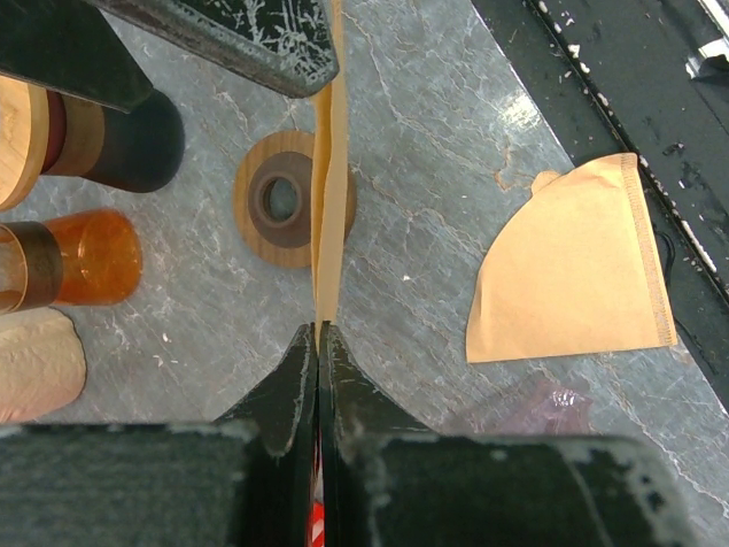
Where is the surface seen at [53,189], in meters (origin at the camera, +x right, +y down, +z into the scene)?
(-0.312, -0.085, 0.471)

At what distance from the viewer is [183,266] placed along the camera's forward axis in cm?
42.0

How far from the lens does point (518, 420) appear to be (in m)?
0.329

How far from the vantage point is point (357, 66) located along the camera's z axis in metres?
0.342

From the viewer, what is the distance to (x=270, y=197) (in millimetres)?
368

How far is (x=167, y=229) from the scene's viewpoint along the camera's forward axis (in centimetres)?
42.2

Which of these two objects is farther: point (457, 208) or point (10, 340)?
point (10, 340)

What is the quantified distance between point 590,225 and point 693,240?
0.169 feet

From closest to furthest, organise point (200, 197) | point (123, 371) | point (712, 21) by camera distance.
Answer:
1. point (712, 21)
2. point (200, 197)
3. point (123, 371)

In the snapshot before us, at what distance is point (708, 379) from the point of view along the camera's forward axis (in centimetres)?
29.5

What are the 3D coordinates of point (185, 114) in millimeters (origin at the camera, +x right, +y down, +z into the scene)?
(-149, -132, 400)

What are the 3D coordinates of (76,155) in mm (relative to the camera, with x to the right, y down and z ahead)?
(-197, -81, 322)

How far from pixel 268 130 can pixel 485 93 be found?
0.524 ft

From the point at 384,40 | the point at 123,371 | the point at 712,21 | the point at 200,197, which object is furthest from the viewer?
the point at 123,371

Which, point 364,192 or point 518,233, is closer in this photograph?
point 518,233

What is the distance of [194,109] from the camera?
1.299 ft

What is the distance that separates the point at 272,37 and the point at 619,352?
283 millimetres

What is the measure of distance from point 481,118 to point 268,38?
24.6cm

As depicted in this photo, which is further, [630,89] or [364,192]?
[364,192]

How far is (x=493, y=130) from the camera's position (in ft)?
1.034

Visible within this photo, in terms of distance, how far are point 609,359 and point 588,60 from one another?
0.174m

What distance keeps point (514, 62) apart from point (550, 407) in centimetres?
21.4

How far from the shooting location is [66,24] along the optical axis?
14.4cm
